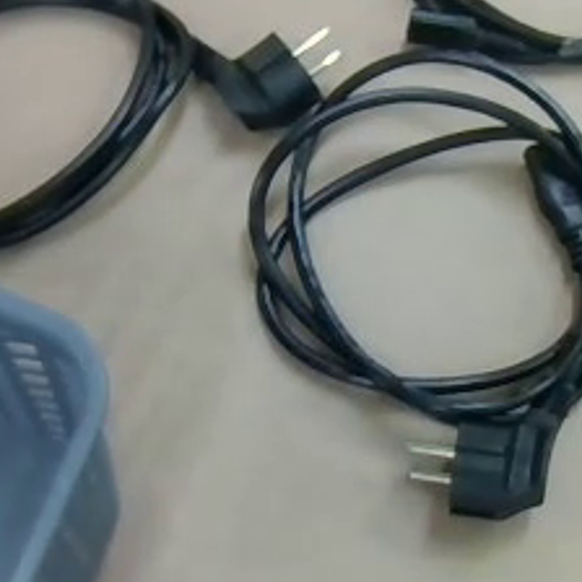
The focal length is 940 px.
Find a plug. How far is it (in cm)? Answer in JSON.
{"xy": [494, 474], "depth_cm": 33.5}
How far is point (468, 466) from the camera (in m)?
0.34
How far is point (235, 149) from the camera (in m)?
0.40
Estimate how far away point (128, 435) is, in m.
0.35
